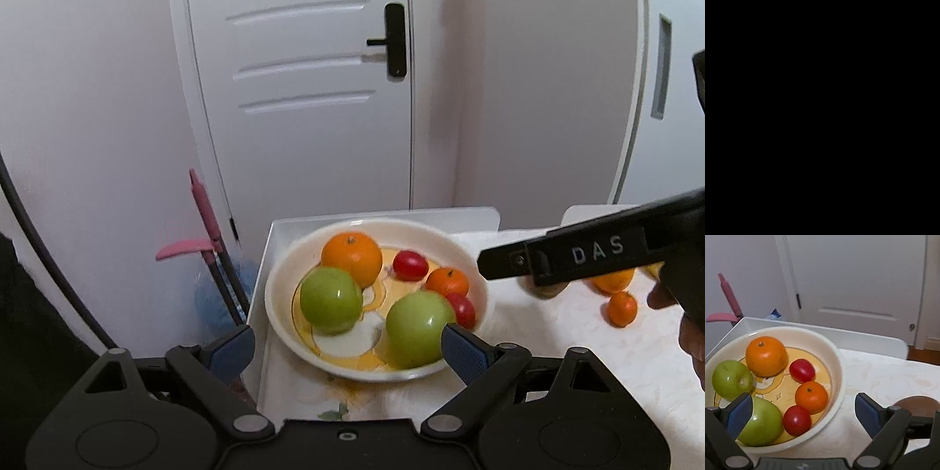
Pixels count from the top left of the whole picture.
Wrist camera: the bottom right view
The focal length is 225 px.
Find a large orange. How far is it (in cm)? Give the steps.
Position in the image: (766, 356)
Edges: (745, 361), (787, 351)
Span in the image = √((787 - 745)² + (361 - 351)²) = 43 px
Actual span ≈ 5.9 cm
Depth = focal length × actual span / span in the image = 225 × 5.9 / 43 = 30.9 cm
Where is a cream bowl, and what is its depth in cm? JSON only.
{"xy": [836, 369], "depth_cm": 28.3}
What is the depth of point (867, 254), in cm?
105.7
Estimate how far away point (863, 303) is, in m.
1.277
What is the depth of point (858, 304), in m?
1.294
